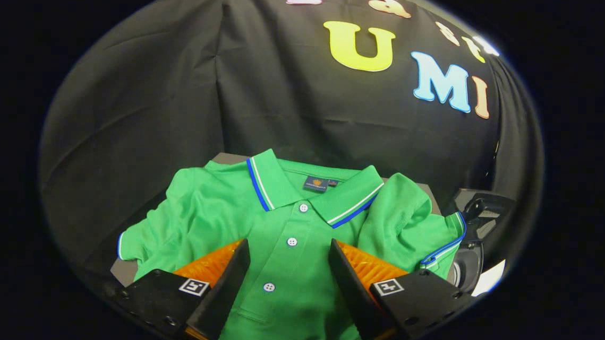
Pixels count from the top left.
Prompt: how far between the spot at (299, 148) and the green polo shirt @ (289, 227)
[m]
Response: 0.66

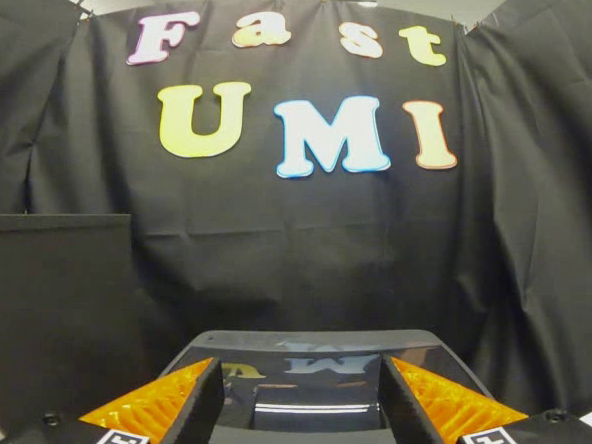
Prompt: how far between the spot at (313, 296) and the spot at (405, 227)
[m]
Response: 0.39

